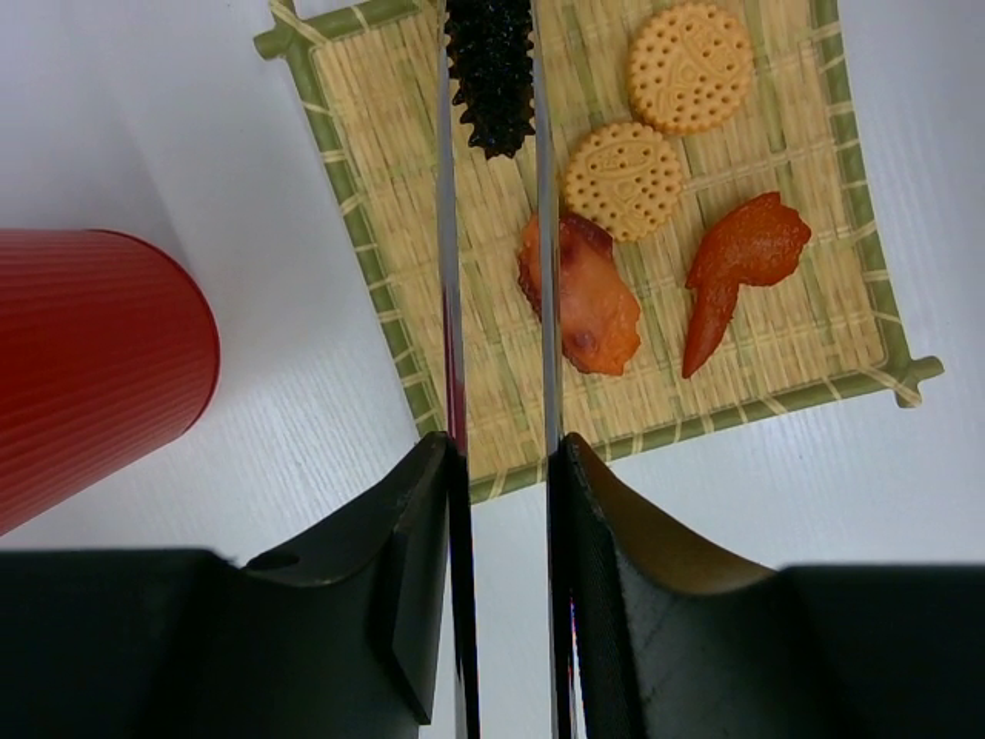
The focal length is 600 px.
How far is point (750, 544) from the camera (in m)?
0.289
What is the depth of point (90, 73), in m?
0.255
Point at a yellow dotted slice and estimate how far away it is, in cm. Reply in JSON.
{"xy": [624, 177], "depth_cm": 24.1}
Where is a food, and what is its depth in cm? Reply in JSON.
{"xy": [693, 50], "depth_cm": 22.8}
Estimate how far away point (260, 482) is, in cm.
29.2
